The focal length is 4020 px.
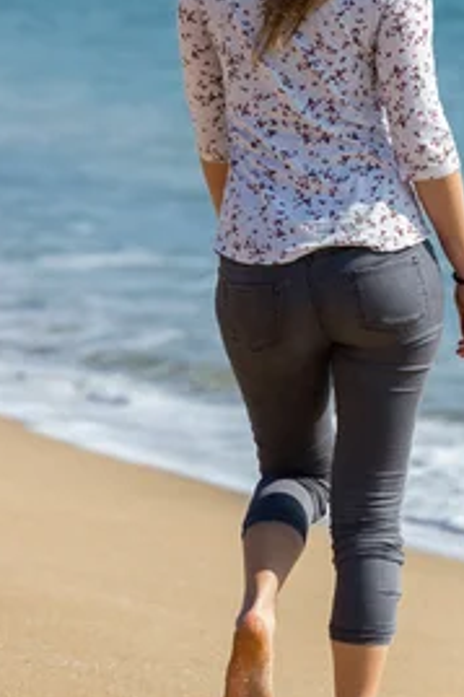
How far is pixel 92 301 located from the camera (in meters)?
17.4

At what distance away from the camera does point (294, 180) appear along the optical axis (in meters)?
6.50

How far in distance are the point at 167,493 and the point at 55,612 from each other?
2818 millimetres

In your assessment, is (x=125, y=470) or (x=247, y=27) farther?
(x=125, y=470)

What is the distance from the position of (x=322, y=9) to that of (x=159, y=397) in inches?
301

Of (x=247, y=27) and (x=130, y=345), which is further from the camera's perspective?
(x=130, y=345)

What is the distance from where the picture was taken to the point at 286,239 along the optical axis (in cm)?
646

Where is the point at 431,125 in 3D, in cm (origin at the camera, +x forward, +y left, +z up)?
(647, -32, 36)

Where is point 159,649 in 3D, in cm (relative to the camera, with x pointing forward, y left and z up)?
(829, 15, -62)

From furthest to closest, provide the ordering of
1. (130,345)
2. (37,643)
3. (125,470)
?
(130,345) > (125,470) > (37,643)

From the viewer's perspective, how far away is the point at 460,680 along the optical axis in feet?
27.3

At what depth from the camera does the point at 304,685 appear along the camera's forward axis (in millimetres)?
7993

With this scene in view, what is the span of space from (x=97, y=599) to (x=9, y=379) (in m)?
5.62

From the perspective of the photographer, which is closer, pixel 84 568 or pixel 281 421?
pixel 281 421

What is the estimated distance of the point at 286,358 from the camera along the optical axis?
6.64m

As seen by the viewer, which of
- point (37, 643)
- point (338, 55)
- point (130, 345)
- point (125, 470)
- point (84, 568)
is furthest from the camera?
point (130, 345)

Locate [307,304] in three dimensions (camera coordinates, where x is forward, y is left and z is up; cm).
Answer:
(649, -12, 7)

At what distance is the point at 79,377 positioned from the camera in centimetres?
1468

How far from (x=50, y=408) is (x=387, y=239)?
7250mm

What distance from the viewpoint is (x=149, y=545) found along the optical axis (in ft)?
33.7

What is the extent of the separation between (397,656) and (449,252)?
2071mm

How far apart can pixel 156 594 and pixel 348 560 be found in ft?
8.06

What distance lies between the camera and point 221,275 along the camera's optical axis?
6.74 m
